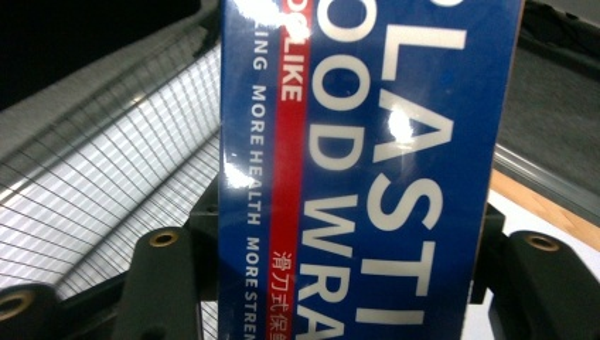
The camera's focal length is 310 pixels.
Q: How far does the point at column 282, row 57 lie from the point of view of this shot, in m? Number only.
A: 0.052
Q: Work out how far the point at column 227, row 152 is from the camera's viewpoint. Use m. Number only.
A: 0.056
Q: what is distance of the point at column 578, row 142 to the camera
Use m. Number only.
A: 1.245
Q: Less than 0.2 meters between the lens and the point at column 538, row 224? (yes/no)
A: No
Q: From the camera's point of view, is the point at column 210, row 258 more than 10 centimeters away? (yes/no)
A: No
